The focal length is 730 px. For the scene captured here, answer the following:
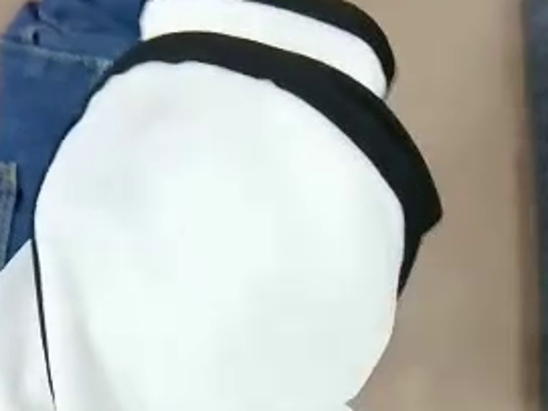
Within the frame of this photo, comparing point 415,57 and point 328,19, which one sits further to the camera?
point 415,57

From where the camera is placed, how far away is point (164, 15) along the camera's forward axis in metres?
0.196

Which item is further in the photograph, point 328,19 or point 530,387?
point 530,387

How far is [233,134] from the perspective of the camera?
15.9 cm

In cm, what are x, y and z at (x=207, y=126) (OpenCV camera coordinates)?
(-1.4, -1.7, 15.9)

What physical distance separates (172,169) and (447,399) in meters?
0.328

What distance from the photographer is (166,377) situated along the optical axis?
0.138 metres

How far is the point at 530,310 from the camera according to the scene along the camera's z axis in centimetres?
43.3

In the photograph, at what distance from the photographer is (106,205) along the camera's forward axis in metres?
0.149

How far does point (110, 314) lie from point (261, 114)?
0.184 ft

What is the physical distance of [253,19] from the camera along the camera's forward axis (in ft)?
0.643

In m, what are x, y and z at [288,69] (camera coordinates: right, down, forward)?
(0.004, -0.033, 0.177)

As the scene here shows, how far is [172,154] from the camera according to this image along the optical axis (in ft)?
0.504

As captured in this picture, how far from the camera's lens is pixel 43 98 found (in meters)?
0.355

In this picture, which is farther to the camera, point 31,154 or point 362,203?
point 31,154

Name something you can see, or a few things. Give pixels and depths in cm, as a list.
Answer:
- white garment [221, 288]: 14.5 cm

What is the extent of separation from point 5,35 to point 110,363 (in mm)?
283

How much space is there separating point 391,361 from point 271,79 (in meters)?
0.287
